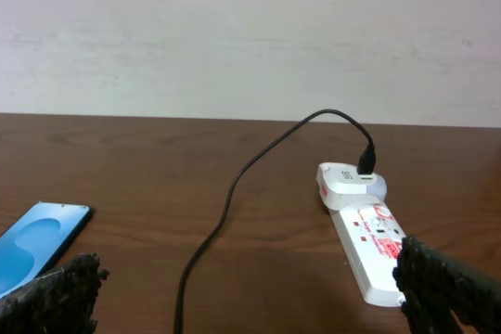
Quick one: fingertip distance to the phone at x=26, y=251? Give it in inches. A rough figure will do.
12 in.
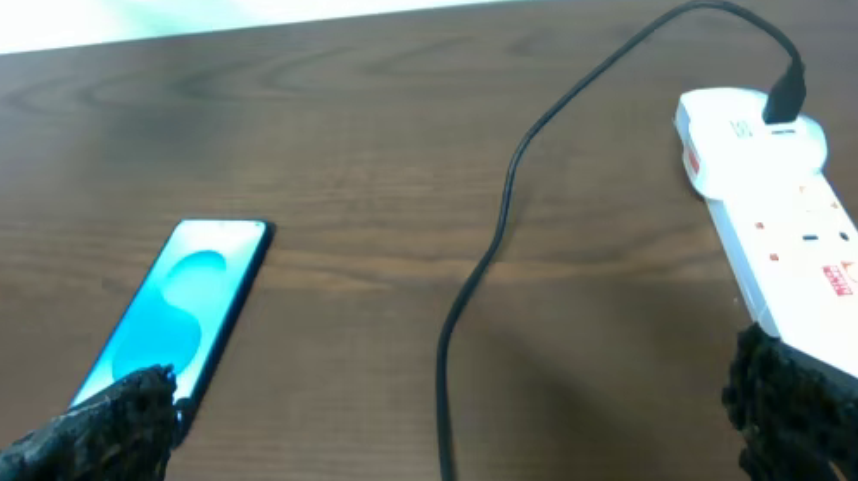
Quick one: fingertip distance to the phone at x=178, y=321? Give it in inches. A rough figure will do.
12 in.
